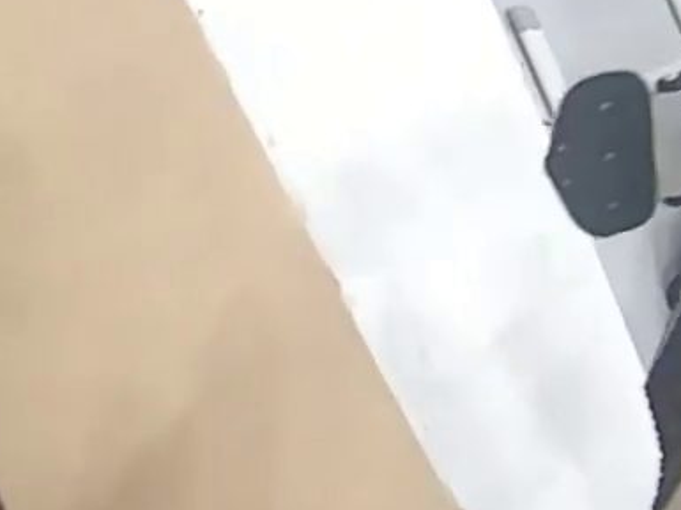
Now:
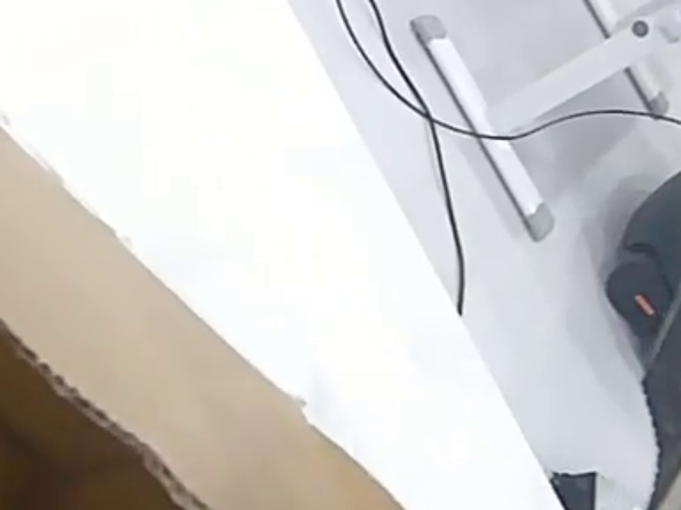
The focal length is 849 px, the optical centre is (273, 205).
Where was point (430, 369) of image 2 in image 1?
[574, 322]
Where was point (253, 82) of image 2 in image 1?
[441, 36]
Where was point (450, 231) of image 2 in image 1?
hidden
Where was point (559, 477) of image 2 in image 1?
hidden
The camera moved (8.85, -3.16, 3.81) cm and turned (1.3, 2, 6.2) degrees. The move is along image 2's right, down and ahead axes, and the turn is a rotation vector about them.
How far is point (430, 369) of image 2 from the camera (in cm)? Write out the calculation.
Match in image 1: (574, 322)
Lens distortion: small
With the camera's turn undone = (574, 322) rotated by (-1.3, -2, -6.2) degrees = (554, 309)
Parallax in x = 554 - 430 = 124 px
Pixels from centre = 554 - 273 = 281 px
Depth = (focal length * move right - pixels from centre * move ahead) / parallax = (849 * 8.85 - 281 * 3.81) / 124 = (7513.65 - 1070.61) / 124 = 6443.04 / 124 = 52.0 cm
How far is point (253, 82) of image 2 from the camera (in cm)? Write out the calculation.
Match in image 1: (441, 36)
Lens distortion: small
With the camera's turn undone = (441, 36) rotated by (-1.3, -2, -6.2) degrees = (392, 41)
Parallax in x = 392 - 253 = 139 px
Pixels from centre = 392 - 273 = 119 px
Depth = (focal length * move right - pixels from centre * move ahead) / parallax = (849 * 8.85 - 119 * 3.81) / 139 = (7513.65 - 453.39) / 139 = 7060.26 / 139 = 50.8 cm
